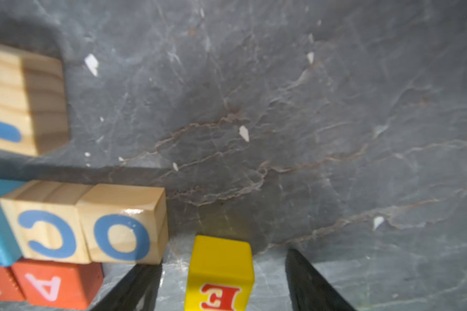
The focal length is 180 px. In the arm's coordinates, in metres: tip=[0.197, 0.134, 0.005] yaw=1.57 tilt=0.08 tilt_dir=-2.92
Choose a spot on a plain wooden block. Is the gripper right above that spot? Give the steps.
Plain wooden block: pixel (39, 209)
Where the gripper would land: (227, 256)
Offset right in the picture ≈ -0.072 m
Offset up in the picture ≈ 0.040 m
Picture right, in the arm's axes = (cos(yaw), sin(yaw)) = (cos(1.57), sin(1.57)) = (0.001, 1.000)
Picture up, in the arm's axes = (-sin(yaw), cos(yaw)) = (-1.000, 0.001)
Move = offset right × picture right + offset up × picture up = -0.072 × (0.001, 1.000) + 0.040 × (-1.000, 0.001) = (-0.040, -0.072) m
Target = tip + move = (0.197, 0.134) + (-0.040, -0.072) = (0.157, 0.062) m
Length of the move = √((-0.040)² + (-0.072)²) = 0.082 m
Lined up (within 0.02 m)? 0.082 ≥ 0.02, so no
